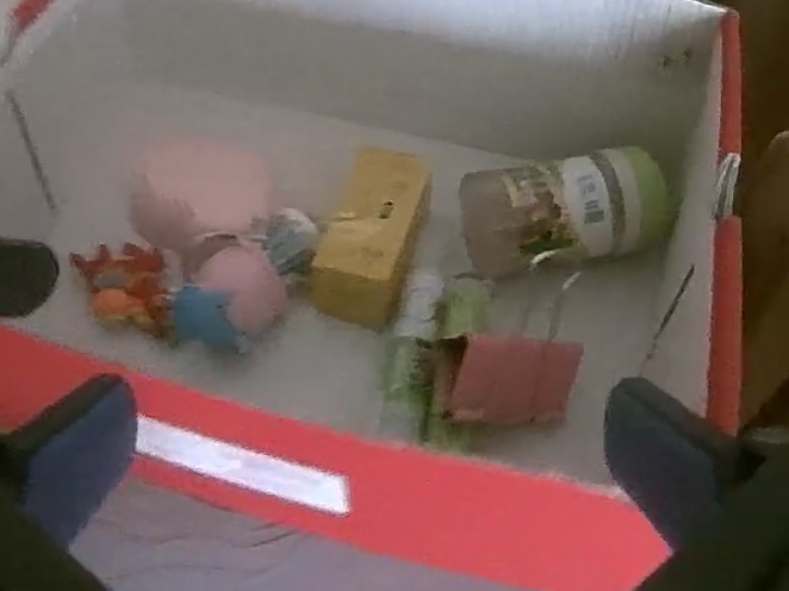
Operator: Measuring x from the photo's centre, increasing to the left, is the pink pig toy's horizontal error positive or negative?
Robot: Positive
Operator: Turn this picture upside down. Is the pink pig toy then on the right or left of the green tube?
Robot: Right
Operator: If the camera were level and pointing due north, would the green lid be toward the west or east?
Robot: East
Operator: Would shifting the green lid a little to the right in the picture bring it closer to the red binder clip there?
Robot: No
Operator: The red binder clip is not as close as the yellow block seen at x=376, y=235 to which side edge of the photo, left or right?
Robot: Left
